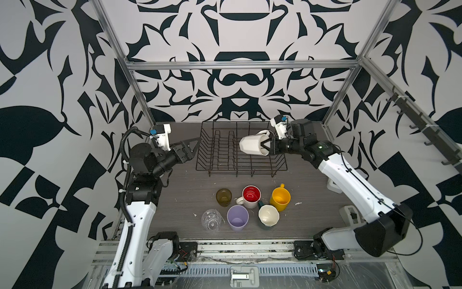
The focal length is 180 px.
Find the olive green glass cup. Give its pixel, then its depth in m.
(223, 196), 0.892 m
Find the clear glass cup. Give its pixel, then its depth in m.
(211, 219), 0.836 m
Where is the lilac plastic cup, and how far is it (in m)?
(238, 215), 0.733 m
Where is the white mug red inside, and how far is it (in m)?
(251, 194), 0.897 m
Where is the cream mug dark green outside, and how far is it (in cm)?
(268, 216), 84.2 cm
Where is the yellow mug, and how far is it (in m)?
(280, 196), 0.882 m
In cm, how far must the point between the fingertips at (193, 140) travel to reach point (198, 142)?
5.6
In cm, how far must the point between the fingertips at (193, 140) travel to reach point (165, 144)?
11.1
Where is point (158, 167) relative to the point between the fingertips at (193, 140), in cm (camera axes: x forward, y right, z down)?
-11.3, -8.6, 8.4
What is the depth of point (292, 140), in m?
0.636
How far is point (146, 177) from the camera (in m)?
0.528
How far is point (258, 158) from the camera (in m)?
1.032
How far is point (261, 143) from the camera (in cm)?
75.9
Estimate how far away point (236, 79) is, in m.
1.050
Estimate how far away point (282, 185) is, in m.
0.860
